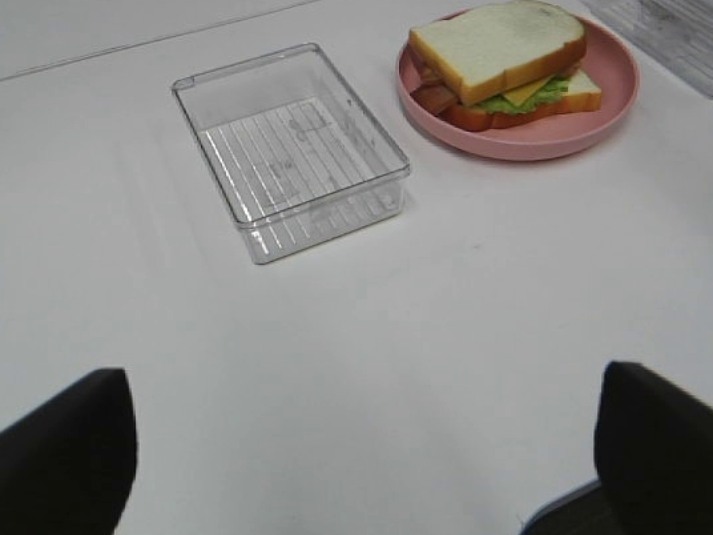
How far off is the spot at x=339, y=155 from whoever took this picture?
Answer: 21.7 inches
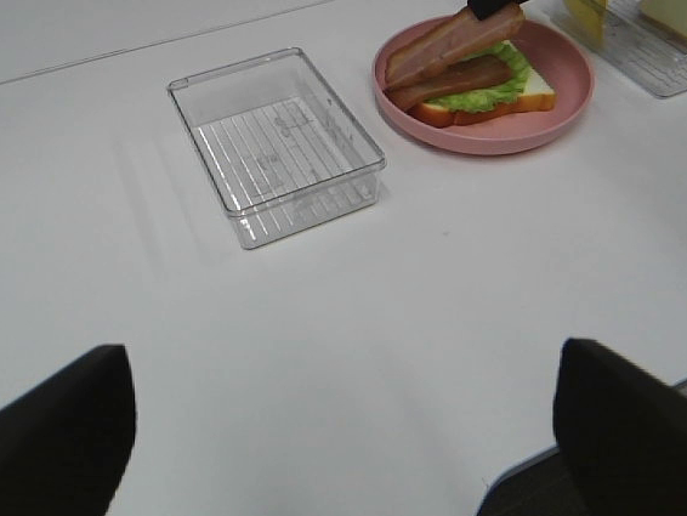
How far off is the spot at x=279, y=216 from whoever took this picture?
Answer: 18.4 inches
